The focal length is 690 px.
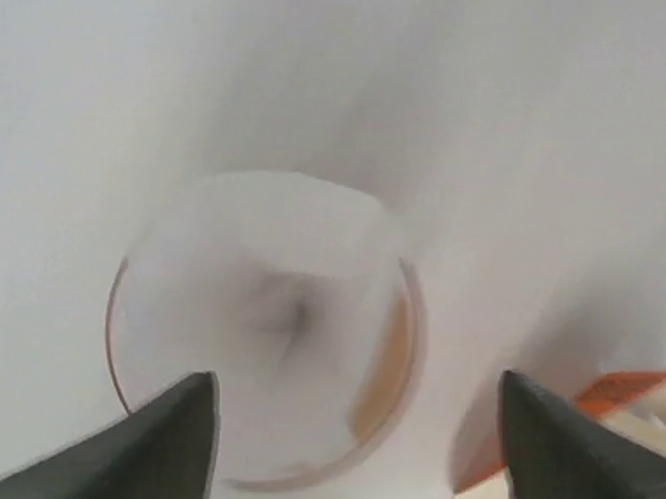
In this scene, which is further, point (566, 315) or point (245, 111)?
point (245, 111)

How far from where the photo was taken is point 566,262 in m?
0.462

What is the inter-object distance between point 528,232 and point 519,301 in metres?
0.048

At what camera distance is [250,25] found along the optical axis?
19.65 inches

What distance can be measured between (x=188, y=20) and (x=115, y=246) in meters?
0.168

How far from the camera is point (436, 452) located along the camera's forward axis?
0.438 m

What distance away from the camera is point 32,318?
460 millimetres

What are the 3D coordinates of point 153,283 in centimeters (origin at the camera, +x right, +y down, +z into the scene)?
(-6.6, 1.3, 25.5)

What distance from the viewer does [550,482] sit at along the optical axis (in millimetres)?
105

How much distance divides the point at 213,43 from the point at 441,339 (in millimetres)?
260

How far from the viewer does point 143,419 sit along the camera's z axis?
114 millimetres

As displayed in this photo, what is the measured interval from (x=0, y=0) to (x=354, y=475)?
0.411 meters

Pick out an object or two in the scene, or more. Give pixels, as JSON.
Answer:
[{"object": "filter", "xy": [252, 322]}]

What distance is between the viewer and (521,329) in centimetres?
45.3

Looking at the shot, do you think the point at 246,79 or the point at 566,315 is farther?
the point at 246,79

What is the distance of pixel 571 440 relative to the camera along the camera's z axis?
0.321 feet

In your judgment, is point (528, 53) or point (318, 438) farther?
point (528, 53)

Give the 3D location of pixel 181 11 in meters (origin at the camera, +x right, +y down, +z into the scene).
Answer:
(-0.106, -0.167, 0.502)
